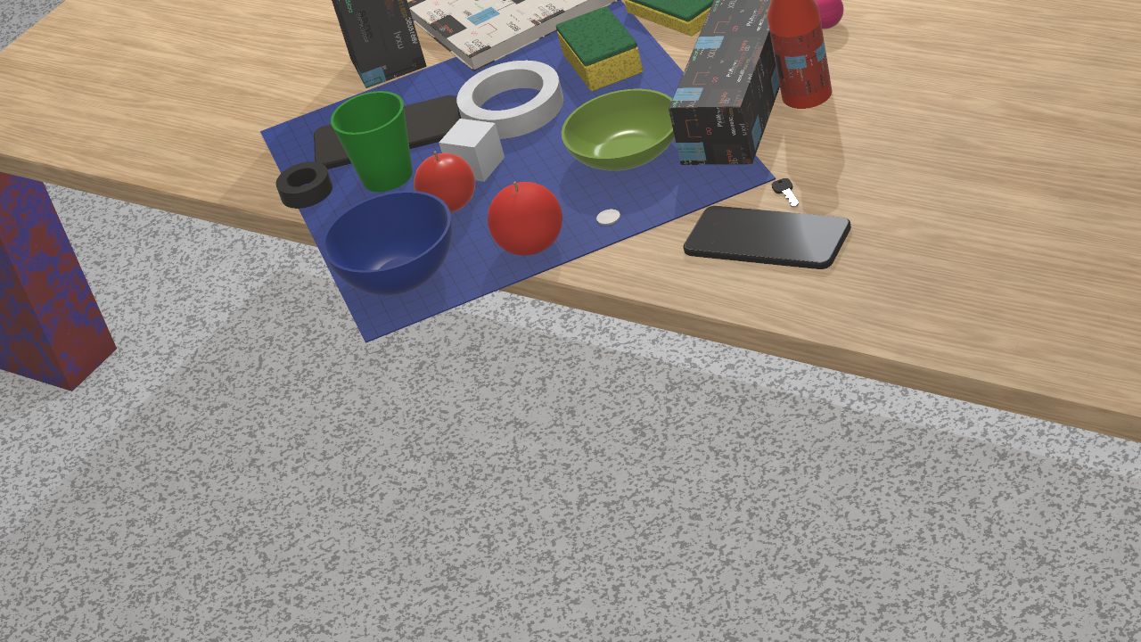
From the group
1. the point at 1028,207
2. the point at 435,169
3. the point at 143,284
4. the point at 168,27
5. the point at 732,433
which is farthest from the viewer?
the point at 143,284

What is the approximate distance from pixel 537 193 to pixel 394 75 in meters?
0.403

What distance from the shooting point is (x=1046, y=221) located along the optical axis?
1939 millimetres

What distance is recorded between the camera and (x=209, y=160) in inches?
91.36

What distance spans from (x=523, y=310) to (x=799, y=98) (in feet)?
4.115

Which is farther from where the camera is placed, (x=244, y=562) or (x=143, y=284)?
(x=143, y=284)

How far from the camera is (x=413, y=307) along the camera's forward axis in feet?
6.686

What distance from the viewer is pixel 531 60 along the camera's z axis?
233.7 centimetres

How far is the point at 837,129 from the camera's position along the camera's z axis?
83.40 inches

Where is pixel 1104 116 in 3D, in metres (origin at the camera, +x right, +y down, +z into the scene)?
(0.502, -0.192, 2.043)

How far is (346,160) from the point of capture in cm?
224.9

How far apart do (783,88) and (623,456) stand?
991mm

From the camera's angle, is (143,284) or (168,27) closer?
(168,27)

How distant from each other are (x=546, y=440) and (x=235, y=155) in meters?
0.920

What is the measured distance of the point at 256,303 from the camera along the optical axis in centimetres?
351.8

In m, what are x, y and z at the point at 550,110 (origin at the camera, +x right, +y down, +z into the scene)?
(-0.021, -0.216, 2.232)

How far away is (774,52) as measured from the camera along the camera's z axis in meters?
2.140

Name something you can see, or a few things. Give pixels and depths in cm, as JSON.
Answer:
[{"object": "bowl", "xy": [619, 129], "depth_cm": 218.7}, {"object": "key", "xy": [785, 189], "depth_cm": 205.5}]
